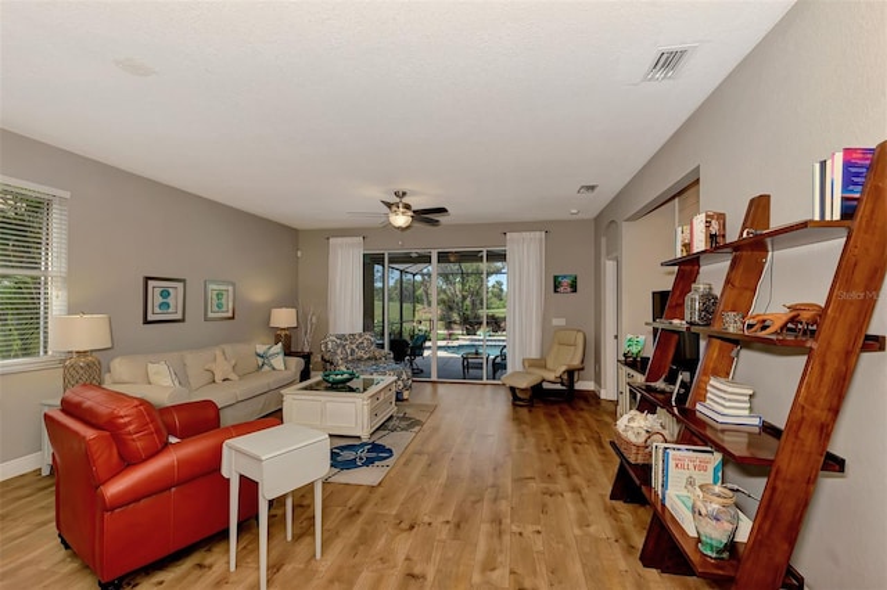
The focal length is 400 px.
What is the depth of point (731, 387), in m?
1.850
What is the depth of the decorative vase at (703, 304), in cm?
210.9
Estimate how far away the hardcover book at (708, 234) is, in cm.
212.5
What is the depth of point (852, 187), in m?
1.323
